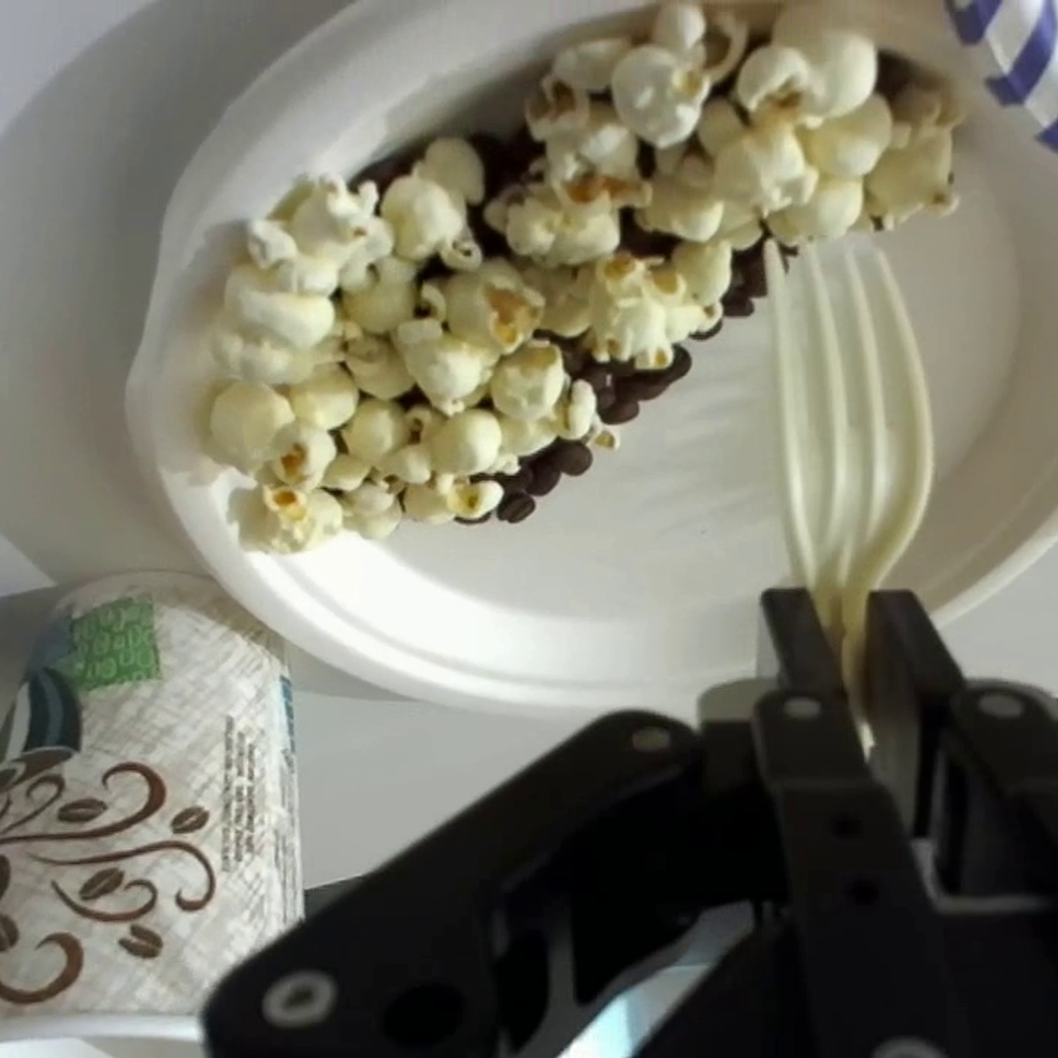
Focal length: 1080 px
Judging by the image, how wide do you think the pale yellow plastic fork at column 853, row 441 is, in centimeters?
2.4 centimeters.

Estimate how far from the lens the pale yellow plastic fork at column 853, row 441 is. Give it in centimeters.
17.5 centimeters.

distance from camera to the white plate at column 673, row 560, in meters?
0.295 meters.

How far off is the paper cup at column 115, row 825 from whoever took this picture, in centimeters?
21.9 centimeters.

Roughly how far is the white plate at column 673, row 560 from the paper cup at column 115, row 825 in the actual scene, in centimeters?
14.7 centimeters.

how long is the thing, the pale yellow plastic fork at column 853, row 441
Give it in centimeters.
6.3 centimeters.

